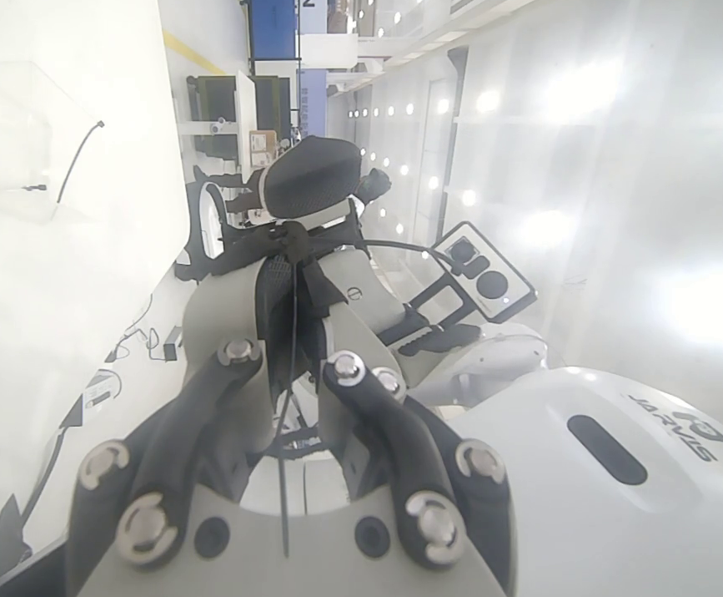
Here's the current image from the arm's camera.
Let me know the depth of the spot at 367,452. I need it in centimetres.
8.3cm
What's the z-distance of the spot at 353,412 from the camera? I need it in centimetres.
8.5cm
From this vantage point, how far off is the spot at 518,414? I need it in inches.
16.8in
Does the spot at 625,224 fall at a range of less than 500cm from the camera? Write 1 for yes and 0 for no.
1
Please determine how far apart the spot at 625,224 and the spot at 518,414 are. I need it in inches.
168.9in
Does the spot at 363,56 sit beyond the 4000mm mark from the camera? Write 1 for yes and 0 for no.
1
